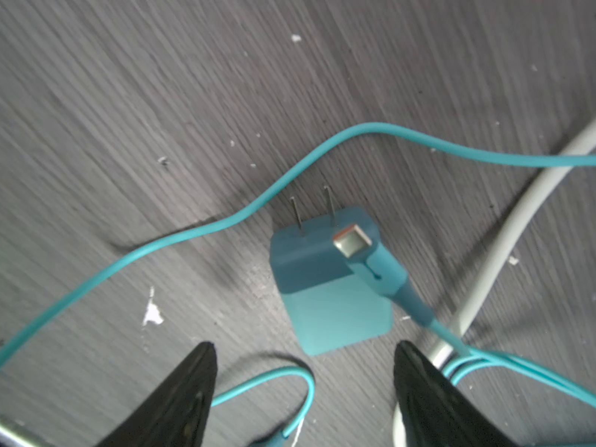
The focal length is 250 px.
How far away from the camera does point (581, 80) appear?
95mm

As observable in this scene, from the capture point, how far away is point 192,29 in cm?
8.0

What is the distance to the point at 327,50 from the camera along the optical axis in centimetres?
8.5

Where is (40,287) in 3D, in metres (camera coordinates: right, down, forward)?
(-0.108, 0.025, 0.107)

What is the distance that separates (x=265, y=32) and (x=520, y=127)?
0.106 metres

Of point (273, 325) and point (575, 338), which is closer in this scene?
point (273, 325)

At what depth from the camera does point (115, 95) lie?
8.5cm

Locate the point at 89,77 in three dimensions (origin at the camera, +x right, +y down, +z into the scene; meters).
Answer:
(-0.070, -0.046, 0.083)

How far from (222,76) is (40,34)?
0.185 feet

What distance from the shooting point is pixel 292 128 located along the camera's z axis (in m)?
0.093

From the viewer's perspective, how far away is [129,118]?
0.088m

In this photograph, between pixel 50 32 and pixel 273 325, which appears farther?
pixel 273 325

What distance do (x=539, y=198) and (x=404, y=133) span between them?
0.068 metres

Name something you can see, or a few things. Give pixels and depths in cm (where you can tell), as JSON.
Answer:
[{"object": "worktop", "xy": [90, 116], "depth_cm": 8.7}, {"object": "teal charger", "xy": [326, 294]}]

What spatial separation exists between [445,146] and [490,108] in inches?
1.01

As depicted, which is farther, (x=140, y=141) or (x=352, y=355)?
(x=352, y=355)

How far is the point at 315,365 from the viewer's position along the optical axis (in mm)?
135

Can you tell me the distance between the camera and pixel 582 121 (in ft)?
0.331
